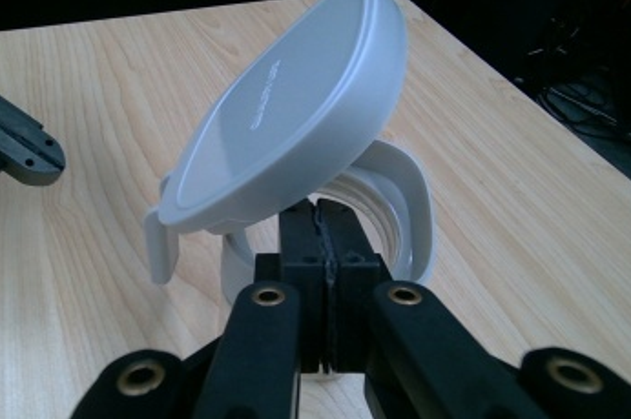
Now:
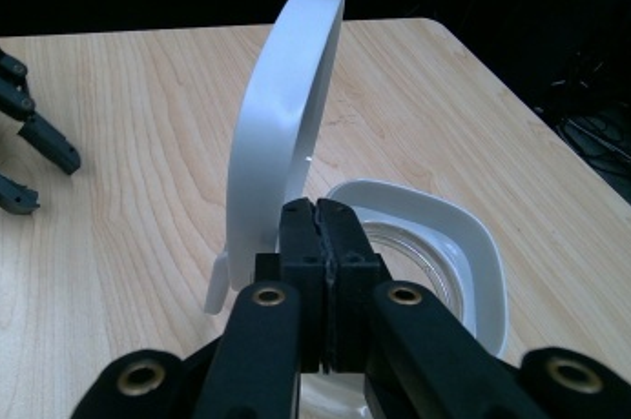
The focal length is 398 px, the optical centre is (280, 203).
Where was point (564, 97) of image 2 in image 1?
[543, 66]
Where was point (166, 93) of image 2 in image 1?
[118, 79]
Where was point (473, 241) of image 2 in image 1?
[404, 177]
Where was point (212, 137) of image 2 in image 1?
[165, 117]
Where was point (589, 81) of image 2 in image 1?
[567, 47]
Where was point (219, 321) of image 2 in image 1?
[175, 293]
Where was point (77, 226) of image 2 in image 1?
[27, 213]
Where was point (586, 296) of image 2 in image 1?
[551, 240]
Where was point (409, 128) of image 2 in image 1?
hidden
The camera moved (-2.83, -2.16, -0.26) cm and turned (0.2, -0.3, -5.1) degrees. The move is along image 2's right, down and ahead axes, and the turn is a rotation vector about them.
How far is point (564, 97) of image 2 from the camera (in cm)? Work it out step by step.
Match in image 1: (543, 66)
Lens distortion: small
Without the rotation = (543, 66) rotated by (-0.2, 0.3, 5.1) degrees = (557, 91)
Parallax in x = 557 − 564 = -7 px, too small to triangulate
Depth by eye ≈ 146.9 cm
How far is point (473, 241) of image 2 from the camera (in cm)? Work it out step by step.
Match in image 1: (404, 177)
Lens distortion: small
Without the rotation = (404, 177) rotated by (-0.2, 0.3, 5.1) degrees = (408, 190)
Parallax in x = 408 − 473 = -65 px
Pixels from centre = 408 − 280 = 128 px
Depth = (focal length × move right − pixels from centre × move ahead) ÷ parallax = (398 × (-2.83) − 128 × (-0.26)) ÷ (-65) = (-1126.34 − (-33.28)) ÷ (-65) = -1093.06 ÷ (-65) = 16.8 cm
